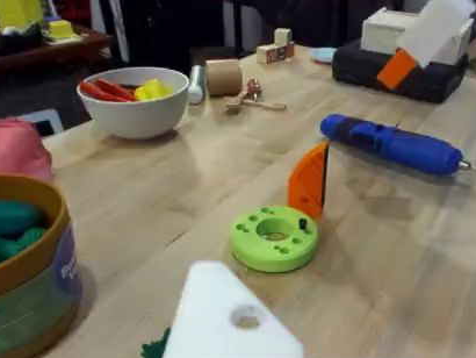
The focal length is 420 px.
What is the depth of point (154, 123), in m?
0.580
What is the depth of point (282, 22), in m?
1.675
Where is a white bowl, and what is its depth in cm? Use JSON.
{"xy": [136, 120], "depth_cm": 56.4}
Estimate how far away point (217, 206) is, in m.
0.489
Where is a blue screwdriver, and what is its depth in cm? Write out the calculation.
Position in the image: (420, 151)
Edge pixels: (323, 119), (470, 168)
Size in pixels = sqrt((470 - 323)^2 + (168 - 119)^2) = 155 px
Physical size: about 21.3 cm
Depth = focal length * physical size / size in pixels = 420 * 21.3 / 155 = 57.7 cm
